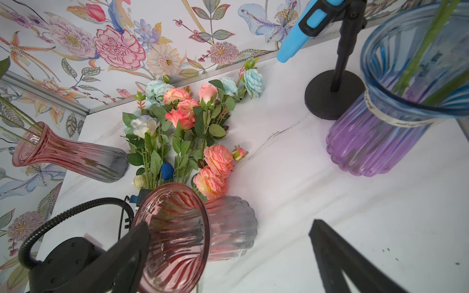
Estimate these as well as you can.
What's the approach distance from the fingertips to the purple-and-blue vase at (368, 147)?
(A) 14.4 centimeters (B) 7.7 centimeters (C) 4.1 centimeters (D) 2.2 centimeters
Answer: A
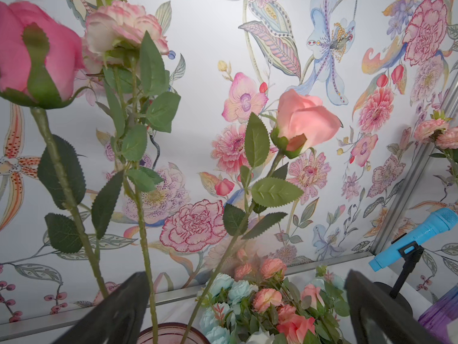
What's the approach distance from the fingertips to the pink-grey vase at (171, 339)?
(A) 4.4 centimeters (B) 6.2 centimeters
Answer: A
